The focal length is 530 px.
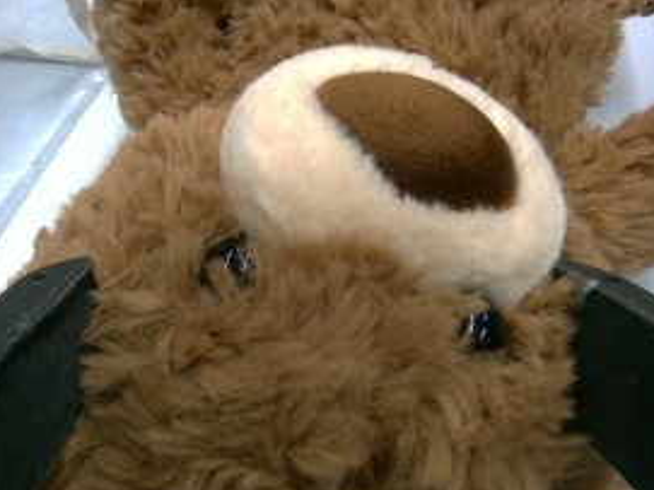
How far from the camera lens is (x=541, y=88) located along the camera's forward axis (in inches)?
5.29

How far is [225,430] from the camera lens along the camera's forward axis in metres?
0.071

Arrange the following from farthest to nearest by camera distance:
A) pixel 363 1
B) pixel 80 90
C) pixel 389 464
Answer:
pixel 80 90, pixel 363 1, pixel 389 464

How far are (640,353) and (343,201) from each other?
0.046 metres

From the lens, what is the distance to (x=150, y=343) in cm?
7.5

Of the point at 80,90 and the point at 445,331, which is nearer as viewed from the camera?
the point at 445,331

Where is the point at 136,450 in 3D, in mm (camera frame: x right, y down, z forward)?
(-27, 29, 71)

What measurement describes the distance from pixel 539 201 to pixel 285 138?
3.9 centimetres

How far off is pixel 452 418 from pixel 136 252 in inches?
2.08

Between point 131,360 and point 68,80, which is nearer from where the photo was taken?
point 131,360

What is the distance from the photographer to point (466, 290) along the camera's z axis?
79 mm

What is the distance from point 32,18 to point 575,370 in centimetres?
34.3

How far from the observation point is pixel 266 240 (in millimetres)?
76

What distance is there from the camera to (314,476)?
0.069 meters

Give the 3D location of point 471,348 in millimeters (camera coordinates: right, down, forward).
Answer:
(21, 15, 79)

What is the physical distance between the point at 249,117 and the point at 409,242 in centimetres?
2.9

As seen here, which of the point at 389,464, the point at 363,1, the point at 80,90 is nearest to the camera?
the point at 389,464

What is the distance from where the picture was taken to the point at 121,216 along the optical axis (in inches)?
3.27

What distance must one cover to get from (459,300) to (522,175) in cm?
2.1

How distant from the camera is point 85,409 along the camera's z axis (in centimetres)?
7.4

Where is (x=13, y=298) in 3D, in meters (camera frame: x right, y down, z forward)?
(-0.044, 0.007, 0.069)

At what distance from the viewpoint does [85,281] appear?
7.6 centimetres

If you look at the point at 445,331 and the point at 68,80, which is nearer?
the point at 445,331
